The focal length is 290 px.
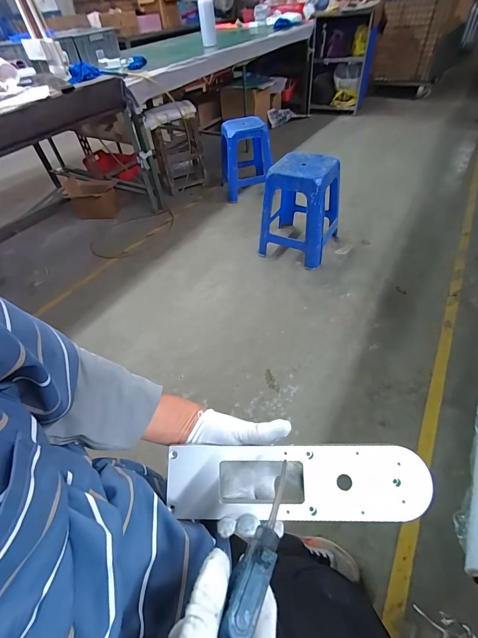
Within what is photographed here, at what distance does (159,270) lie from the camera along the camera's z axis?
1534 millimetres

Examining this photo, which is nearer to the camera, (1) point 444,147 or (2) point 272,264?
(2) point 272,264

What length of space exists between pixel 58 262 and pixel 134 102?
0.88 m

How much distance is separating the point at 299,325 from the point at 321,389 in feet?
0.91

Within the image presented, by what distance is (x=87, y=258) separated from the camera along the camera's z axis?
1.60m

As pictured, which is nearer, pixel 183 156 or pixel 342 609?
pixel 342 609

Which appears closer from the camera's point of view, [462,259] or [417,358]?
[417,358]

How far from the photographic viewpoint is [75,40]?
1.41 metres

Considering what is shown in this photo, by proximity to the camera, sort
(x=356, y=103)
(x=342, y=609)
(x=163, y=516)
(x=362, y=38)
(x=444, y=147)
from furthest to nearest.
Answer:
(x=356, y=103)
(x=362, y=38)
(x=444, y=147)
(x=342, y=609)
(x=163, y=516)

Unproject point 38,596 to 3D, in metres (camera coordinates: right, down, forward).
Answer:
(-0.137, 0.190, 0.198)

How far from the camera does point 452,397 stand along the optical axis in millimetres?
925

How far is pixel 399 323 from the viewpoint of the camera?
111.4 cm

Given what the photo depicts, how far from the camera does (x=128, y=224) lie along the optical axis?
5.781 feet

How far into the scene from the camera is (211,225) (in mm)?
1736

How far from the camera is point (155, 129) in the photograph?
1.67 m

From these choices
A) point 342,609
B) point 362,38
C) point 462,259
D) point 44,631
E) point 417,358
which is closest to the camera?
point 44,631

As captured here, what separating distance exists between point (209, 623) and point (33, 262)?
176.7cm

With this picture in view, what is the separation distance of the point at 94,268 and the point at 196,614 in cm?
164.1

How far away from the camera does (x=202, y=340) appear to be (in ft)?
4.04

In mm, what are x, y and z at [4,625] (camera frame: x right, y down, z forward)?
(-144, 188, 178)

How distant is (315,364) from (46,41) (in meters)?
1.80

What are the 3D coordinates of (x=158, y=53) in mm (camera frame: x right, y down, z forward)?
(-460, -1515, 1649)

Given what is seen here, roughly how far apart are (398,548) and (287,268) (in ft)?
3.55
